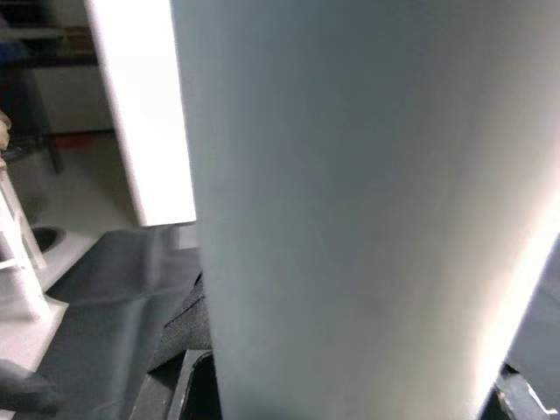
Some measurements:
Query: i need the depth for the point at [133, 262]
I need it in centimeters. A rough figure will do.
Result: Approximately 40 cm.
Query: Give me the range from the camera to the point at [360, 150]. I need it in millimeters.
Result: Approximately 39 mm.
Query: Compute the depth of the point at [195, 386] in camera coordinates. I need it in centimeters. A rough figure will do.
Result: Approximately 6 cm.
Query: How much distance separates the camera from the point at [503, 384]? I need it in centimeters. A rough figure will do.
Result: Approximately 6 cm.
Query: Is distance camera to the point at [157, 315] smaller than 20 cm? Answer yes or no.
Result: No.
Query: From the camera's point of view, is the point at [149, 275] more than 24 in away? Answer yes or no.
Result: No.
